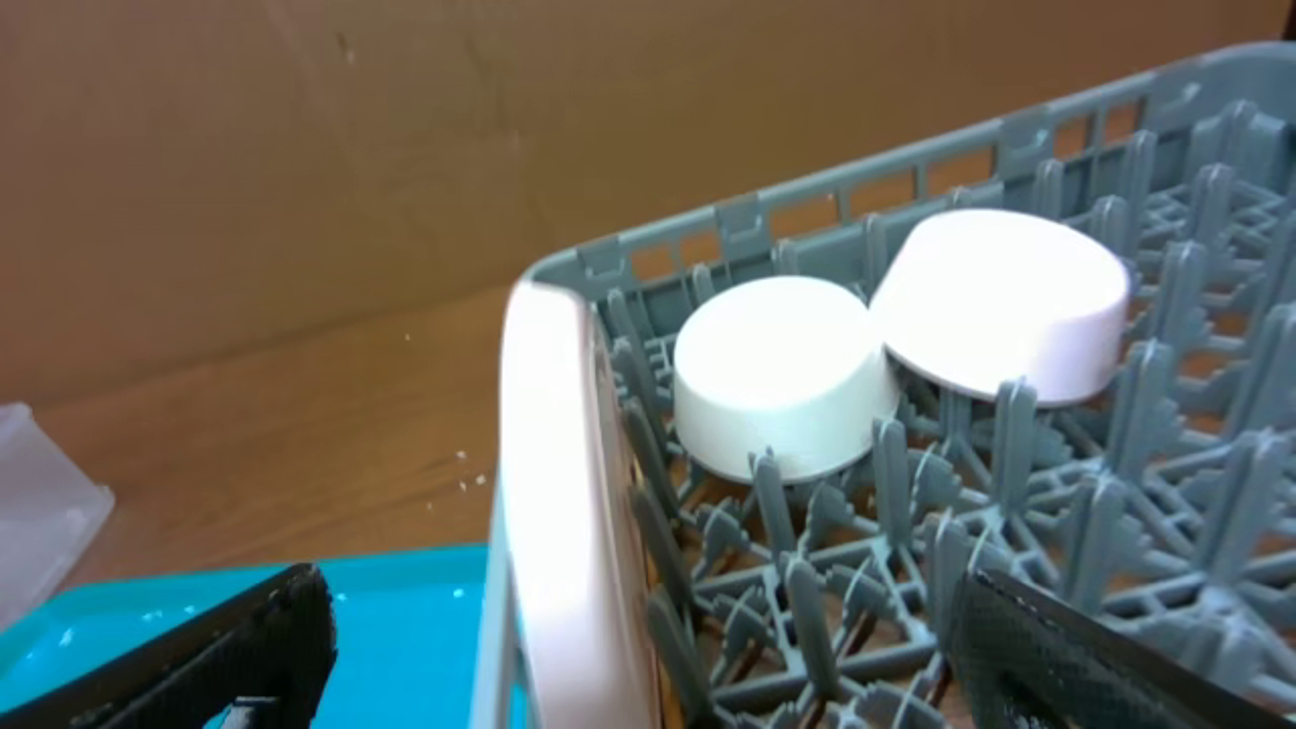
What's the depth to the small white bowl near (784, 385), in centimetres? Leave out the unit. 29.6
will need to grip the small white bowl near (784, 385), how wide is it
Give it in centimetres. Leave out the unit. 10.3
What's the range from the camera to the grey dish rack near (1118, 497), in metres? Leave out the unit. 0.214
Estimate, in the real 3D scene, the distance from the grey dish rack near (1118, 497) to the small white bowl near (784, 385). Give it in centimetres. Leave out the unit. 12.8
